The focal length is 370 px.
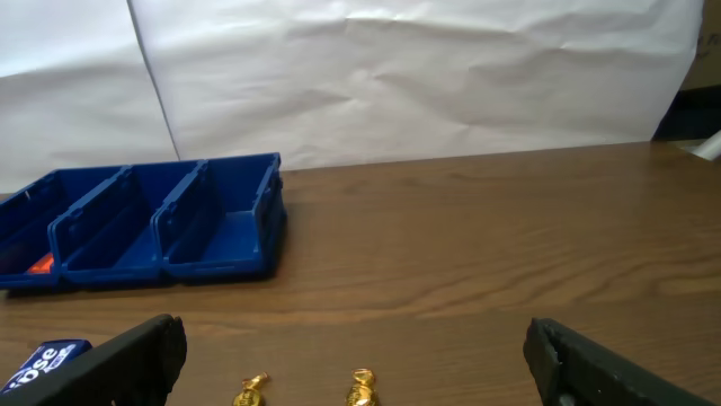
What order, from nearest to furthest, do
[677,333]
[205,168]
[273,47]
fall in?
[677,333] < [205,168] < [273,47]

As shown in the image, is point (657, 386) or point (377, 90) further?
point (377, 90)

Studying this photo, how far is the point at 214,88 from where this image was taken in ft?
1.757

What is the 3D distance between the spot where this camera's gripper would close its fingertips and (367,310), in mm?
245

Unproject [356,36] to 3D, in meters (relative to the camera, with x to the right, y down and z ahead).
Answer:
(-0.003, -0.236, 0.511)

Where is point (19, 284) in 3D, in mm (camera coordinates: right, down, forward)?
(-335, 77, 362)

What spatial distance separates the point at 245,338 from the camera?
1.036ft

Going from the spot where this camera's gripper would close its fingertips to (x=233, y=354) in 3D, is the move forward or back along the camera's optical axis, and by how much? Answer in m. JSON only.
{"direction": "forward", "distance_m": 0.203}

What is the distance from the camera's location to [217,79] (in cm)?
52.9

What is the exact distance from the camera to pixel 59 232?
350 millimetres

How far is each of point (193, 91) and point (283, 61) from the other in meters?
0.141

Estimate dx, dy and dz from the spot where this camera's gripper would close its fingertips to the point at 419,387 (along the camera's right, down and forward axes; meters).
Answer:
(0.044, 0.101, 0.167)

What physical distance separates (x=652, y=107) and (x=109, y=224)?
2.635 feet

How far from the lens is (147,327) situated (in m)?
0.086

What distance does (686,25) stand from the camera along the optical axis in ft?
1.747

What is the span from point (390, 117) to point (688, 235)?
395 millimetres

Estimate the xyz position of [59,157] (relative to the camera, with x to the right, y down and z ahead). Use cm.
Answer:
(-47.7, -7.8, 58.3)

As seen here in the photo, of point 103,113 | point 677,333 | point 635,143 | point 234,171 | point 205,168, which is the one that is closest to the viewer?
point 677,333

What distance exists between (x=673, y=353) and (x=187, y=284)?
1.408ft

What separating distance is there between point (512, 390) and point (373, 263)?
17.9 centimetres

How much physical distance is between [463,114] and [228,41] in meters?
0.364

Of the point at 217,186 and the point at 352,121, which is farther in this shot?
the point at 352,121

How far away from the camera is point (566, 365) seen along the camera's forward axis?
0.267 ft

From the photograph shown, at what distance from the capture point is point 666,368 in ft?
0.875

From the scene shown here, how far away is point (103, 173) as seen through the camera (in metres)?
0.468

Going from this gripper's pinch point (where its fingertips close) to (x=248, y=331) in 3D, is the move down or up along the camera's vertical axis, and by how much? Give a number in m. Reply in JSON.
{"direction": "down", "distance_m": 0.079}

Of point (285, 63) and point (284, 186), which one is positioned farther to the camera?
point (284, 186)
